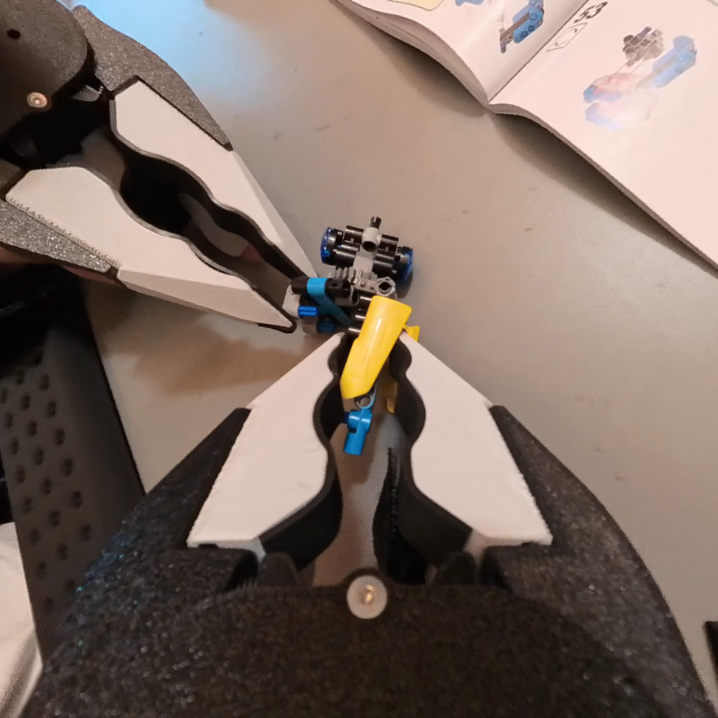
depth diff the spot at (511, 349) - the spot at (201, 463) = 6.3 cm
the blue connector at (356, 429) depth estimate = 12.9 cm
the spot at (353, 543) z distance from camera = 15.6 cm
estimated depth of the spot at (137, 350) = 24.1 cm
